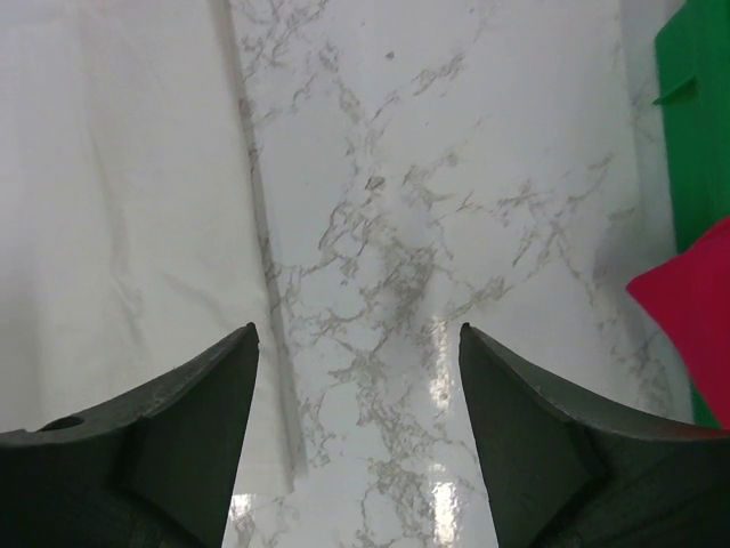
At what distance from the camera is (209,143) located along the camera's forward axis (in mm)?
277

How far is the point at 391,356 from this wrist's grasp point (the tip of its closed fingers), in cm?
12.7

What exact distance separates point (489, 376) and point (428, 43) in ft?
0.784

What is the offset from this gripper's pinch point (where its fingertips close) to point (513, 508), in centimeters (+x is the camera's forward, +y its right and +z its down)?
(-5.3, 3.5, 3.0)

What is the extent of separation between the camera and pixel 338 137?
10.96 inches

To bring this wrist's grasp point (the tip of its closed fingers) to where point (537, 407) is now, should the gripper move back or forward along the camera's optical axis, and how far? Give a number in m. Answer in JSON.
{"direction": "back", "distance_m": 0.067}

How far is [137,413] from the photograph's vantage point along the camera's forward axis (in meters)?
0.079

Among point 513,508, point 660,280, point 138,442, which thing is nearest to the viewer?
point 138,442

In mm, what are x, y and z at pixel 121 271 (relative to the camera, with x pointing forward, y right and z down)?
(276, -150, -2)

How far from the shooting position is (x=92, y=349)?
0.274m

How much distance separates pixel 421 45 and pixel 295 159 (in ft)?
0.351

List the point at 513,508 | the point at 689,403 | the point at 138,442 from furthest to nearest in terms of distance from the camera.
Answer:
the point at 689,403 > the point at 513,508 > the point at 138,442

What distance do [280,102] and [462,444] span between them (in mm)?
239

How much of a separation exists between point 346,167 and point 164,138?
0.116 meters

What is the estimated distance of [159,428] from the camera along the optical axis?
0.077 meters

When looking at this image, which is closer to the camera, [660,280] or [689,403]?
[660,280]

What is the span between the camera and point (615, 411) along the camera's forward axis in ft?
0.256

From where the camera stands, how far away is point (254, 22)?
0.284 m

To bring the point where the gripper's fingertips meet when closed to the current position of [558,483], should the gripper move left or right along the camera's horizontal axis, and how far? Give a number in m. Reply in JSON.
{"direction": "right", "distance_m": 0.035}

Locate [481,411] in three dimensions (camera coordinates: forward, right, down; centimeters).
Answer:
(12.0, 3.2, 3.7)

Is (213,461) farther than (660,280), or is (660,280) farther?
(660,280)

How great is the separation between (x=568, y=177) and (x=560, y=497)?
0.240 m

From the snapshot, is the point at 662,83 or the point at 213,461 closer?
the point at 213,461

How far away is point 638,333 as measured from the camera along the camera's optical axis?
26.6 cm

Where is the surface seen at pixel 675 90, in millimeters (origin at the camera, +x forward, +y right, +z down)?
(242, 172, -101)

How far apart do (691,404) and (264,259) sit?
0.892ft

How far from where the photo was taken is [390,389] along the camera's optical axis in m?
0.270
